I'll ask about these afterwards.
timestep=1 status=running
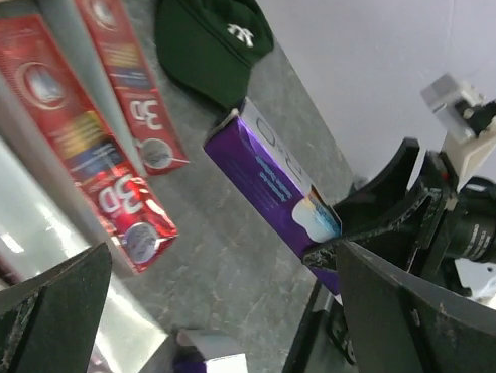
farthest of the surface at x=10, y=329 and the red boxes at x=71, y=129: The red boxes at x=71, y=129.
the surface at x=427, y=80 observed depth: 696 millimeters.
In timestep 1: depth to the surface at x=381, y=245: 311 millimeters.
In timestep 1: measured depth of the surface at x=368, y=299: 115 millimeters.
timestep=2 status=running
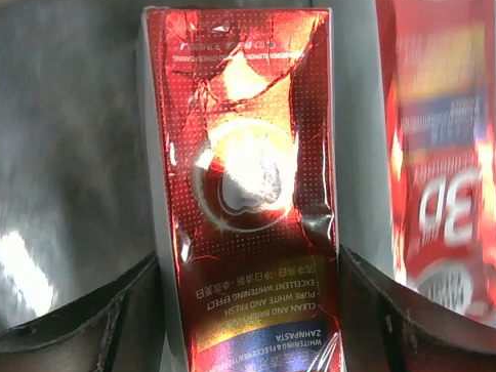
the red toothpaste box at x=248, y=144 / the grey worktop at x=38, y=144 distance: 76 millimeters.
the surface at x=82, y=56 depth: 143 millimeters.
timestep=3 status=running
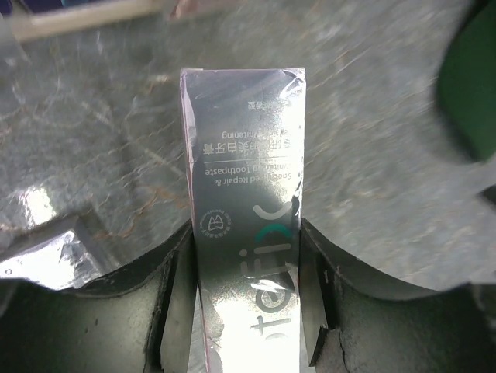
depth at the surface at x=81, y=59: 184 millimeters.
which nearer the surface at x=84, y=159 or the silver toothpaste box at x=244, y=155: The silver toothpaste box at x=244, y=155.
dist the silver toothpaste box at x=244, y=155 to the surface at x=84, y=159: 129 millimeters.
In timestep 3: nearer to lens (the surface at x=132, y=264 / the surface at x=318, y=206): The surface at x=132, y=264.
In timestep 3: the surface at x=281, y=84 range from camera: 111 millimeters.
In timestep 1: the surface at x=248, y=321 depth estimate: 406 millimeters.
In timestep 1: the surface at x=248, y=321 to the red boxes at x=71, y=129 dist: 256 millimeters.
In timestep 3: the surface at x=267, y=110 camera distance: 112 millimeters.
